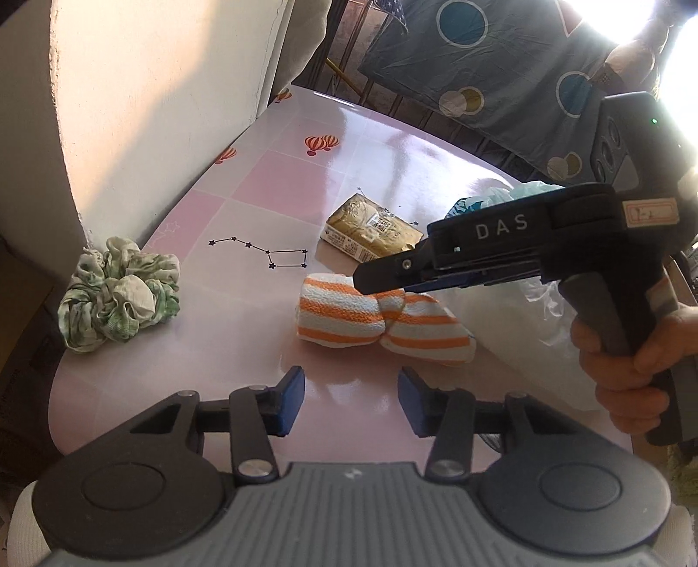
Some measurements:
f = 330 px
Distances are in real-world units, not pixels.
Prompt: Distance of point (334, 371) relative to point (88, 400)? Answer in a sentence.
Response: Measured point to point, point (88, 400) and point (334, 371) are 16.3 centimeters apart.

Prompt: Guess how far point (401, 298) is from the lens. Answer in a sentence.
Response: Point (401, 298) lies at roughly 21.1 centimeters from the camera.

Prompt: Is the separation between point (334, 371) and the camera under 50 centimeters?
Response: yes

